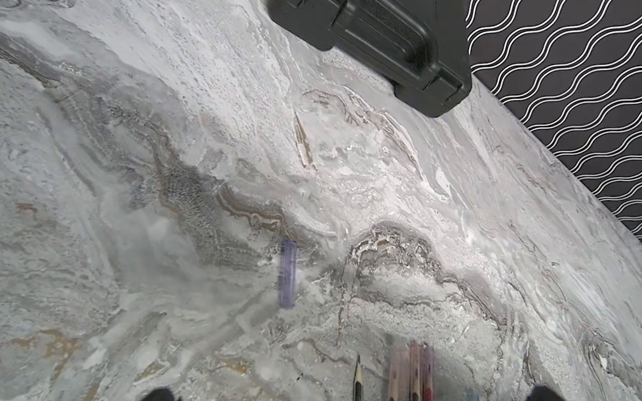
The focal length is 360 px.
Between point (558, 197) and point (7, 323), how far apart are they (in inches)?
26.00

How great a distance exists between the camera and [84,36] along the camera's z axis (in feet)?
0.836

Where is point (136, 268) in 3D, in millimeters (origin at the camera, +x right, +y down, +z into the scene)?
(-107, 38, 224)

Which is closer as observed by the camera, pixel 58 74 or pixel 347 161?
pixel 58 74

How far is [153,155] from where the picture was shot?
0.823ft

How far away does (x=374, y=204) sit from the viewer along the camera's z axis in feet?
1.116

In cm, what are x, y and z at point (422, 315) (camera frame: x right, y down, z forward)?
(9.5, 10.0, 32.6)

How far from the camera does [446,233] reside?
0.382 metres

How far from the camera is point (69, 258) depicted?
0.687 feet

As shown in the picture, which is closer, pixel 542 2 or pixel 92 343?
pixel 92 343

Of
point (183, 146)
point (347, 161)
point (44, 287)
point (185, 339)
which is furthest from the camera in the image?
point (347, 161)

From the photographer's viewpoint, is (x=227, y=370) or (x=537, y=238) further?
(x=537, y=238)

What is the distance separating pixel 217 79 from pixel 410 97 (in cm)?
21.3

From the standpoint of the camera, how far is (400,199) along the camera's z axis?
0.361 m

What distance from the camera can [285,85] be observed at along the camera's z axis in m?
0.332

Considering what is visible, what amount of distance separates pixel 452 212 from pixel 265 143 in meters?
0.226

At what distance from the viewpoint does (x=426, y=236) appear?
36.4cm

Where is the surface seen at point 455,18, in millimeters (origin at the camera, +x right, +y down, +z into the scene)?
(161, -203, 420)

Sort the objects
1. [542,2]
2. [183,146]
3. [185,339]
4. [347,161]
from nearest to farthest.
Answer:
[185,339], [183,146], [347,161], [542,2]

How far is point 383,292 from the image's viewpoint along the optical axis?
311 millimetres

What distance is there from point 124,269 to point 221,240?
5.8cm

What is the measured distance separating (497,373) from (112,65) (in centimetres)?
41.8

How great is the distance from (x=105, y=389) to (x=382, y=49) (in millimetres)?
330
